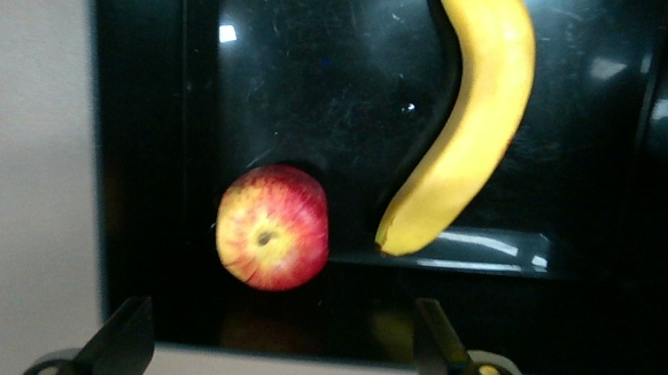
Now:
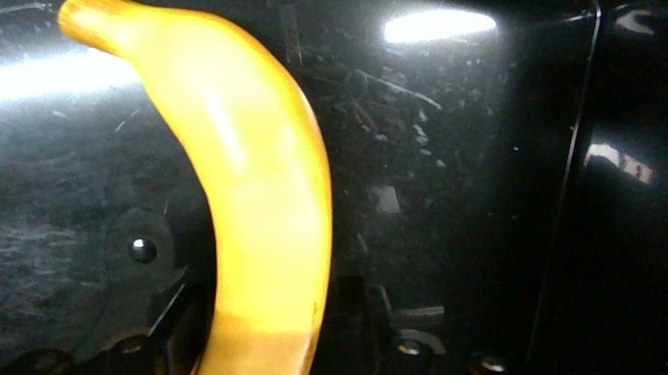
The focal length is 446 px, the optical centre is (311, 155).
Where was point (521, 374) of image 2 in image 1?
on the gripper
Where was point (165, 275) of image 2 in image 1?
[421, 124]
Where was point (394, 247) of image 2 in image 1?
[552, 102]
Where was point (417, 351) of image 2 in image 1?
on the gripper
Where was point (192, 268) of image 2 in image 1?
[436, 119]
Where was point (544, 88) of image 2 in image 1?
[643, 5]
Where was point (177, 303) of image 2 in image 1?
on the gripper
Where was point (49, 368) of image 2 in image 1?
on the gripper
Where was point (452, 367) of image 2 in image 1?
on the gripper
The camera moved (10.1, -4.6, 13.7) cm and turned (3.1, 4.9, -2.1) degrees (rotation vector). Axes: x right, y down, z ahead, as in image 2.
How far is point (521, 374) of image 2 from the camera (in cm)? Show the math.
Same point in image 1: it moves with the camera, so can't triangulate
Depth ≈ 10.3 cm
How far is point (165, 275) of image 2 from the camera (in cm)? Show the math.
Same point in image 1: (421, 124)
Lens distortion: small
With the camera's turn undone = (421, 124) rotated by (-3.1, -4.9, 2.1) degrees = (382, 152)
Shift in x = 382 − 165 = 217 px
Pixels from centre = 382 − 311 = 71 px
Depth = (focal length × move right − pixels from centre × move ahead) ÷ shift = (446 × 10.1 − 71 × 13.7) ÷ 217 = (4504.6 − 972.7) ÷ 217 = 3531.9 ÷ 217 = 16.3 cm
